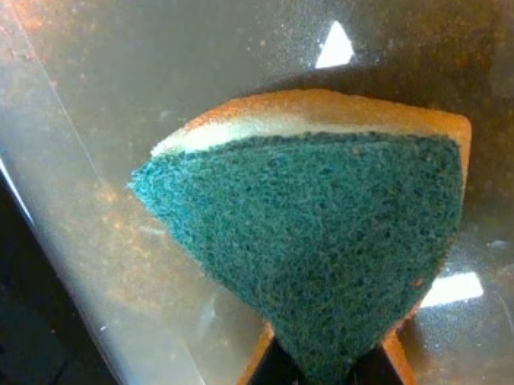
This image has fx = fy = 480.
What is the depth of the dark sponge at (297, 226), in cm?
7.5
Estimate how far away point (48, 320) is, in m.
0.126
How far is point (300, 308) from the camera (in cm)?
7.4
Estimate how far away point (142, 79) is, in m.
0.108
